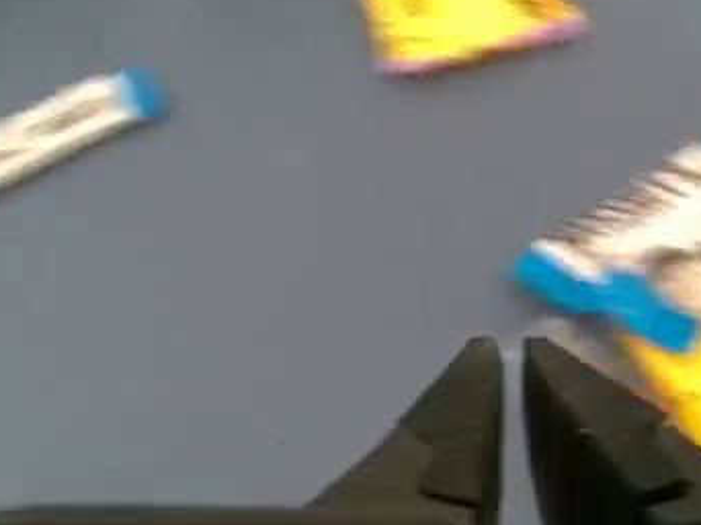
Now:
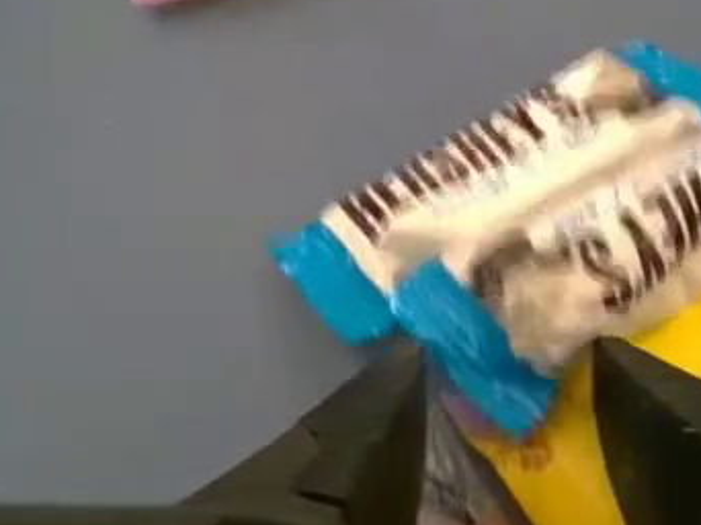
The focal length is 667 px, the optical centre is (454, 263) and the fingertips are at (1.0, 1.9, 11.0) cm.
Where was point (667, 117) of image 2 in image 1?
out of view
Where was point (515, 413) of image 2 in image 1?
[674, 339]
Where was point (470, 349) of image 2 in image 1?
[644, 310]
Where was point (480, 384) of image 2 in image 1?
[651, 327]
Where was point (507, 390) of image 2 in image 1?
[668, 328]
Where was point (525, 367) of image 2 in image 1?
[679, 316]
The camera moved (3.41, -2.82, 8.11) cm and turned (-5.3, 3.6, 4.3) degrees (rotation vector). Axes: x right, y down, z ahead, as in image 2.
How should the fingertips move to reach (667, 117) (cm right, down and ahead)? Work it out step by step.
Match in image 1: out of view, so can't triangulate
Depth by eye ≈ 12.6 cm
Right of the camera = (x - centre x) · depth / focal length = (667 - 454) · 12.6 / 667 = 4.0 cm
Down from the camera = (y - centre y) · depth / focal length = (117 - 263) · 12.6 / 667 = -2.8 cm
Offset = (right, down, depth) - fingertips = (4.0, -2.8, 12.6) - (1.0, 1.9, 11.0) = (3.0, -4.7, 1.6) cm
Between the fingers? no
